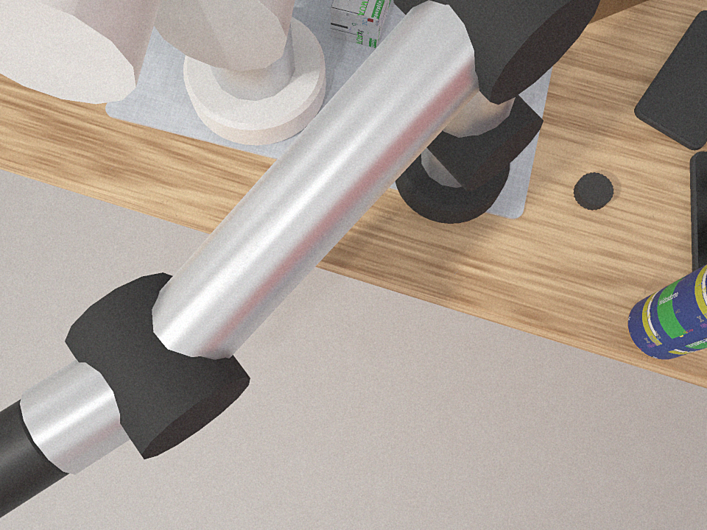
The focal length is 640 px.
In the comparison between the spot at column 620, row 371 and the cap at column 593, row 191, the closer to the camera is the cap at column 593, row 191.
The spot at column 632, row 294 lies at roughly 539 millimeters from the camera.
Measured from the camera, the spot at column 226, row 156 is 570 millimeters away.
